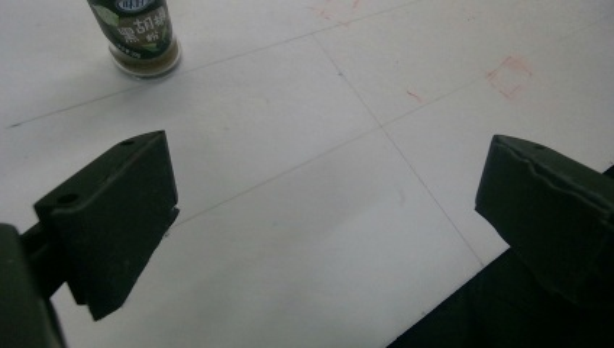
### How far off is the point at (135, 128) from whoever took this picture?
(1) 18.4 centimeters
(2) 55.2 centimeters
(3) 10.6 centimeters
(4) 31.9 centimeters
1

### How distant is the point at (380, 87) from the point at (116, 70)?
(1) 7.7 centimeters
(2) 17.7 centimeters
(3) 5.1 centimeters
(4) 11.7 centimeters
2

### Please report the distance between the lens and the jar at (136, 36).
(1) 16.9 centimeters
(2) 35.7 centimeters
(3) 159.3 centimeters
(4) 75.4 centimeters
1

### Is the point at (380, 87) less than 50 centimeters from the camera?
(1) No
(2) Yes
2

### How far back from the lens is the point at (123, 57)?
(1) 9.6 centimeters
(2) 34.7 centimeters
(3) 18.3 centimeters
3

